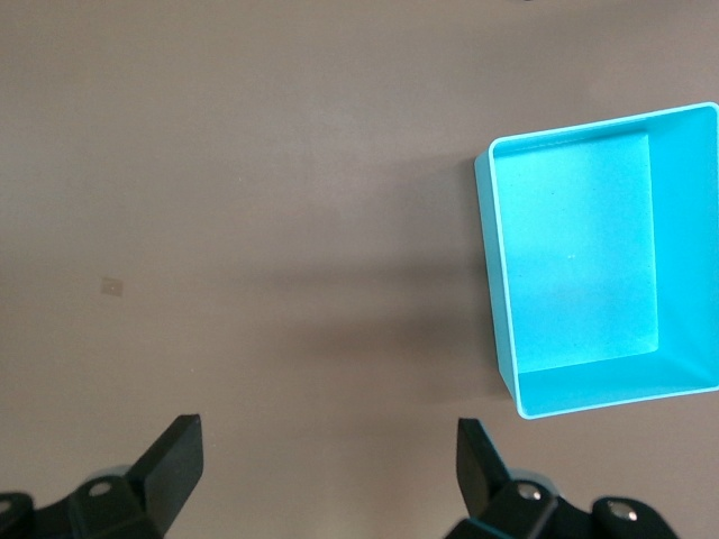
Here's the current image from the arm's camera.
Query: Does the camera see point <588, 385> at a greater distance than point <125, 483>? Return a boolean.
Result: True
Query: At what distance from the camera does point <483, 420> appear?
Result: 598 millimeters.
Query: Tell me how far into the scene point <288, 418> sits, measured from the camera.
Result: 598 millimeters.
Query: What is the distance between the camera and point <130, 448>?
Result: 605 millimeters.
